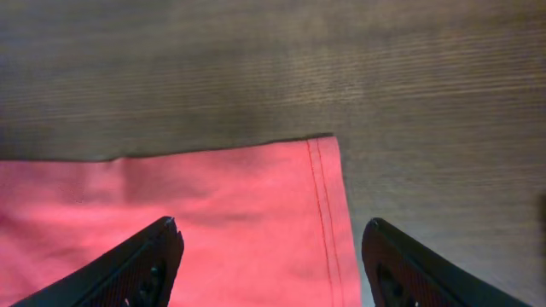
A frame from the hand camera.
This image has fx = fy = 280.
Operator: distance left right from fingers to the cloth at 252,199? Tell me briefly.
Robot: 1.2 cm to the left.
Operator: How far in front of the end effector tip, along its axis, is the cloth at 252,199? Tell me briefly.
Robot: Looks like 8.0 cm.
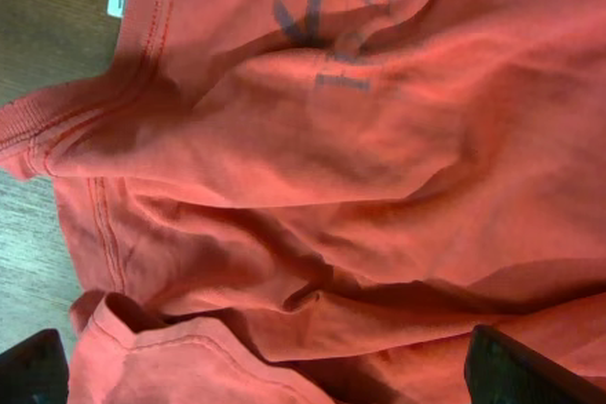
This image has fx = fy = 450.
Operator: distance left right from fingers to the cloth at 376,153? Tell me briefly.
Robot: 4.7 cm to the right.
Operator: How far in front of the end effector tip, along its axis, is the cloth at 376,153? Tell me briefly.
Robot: Looks like 11.1 cm.
